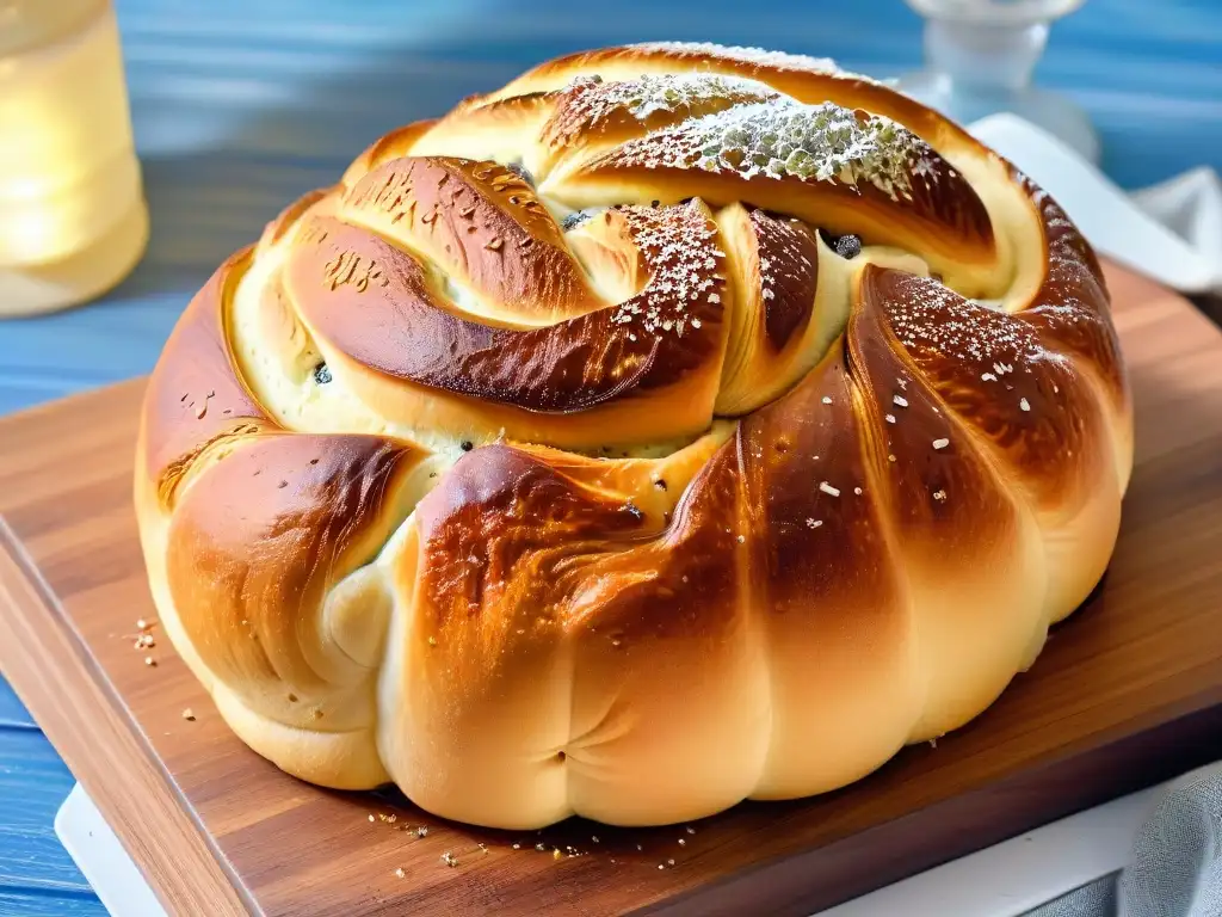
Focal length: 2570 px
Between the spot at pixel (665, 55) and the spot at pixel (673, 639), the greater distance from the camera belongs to the spot at pixel (665, 55).
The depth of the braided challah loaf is 624mm.
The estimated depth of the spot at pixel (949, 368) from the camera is 632mm.
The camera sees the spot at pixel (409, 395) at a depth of 622mm.
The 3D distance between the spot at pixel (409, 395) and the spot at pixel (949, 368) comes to 132mm.
